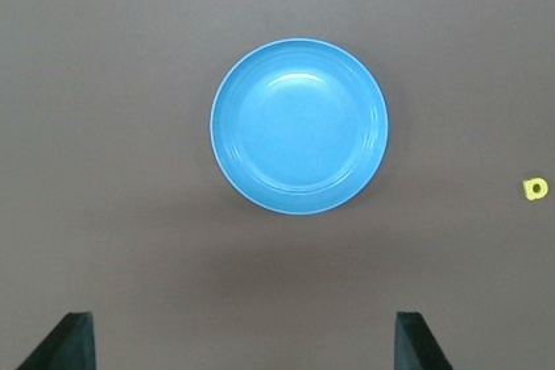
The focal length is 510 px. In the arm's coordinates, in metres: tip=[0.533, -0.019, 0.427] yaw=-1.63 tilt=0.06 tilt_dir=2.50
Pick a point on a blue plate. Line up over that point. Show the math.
Blue plate: at (299, 127)
Where the gripper would land: (282, 132)
Error right in the image: about 0.020 m
Error up in the image: about 0.006 m
Image right, in the arm's axes = (cos(yaw), sin(yaw)) = (cos(-1.63), sin(-1.63)) = (-0.059, -0.998)
Image up, in the arm's axes = (-sin(yaw), cos(yaw)) = (0.998, -0.059)
Move = error right * image right + error up * image up = 0.020 * (-0.059, -0.998) + 0.006 * (0.998, -0.059) = (0.005, -0.020) m
Target = tip + move = (0.533, -0.019) + (0.005, -0.020) = (0.538, -0.039) m
Length of the move = sqrt(0.005^2 + (-0.020)^2) = 0.021 m
Already lined up (within 0.02 m)? 0.021 >= 0.02, so no
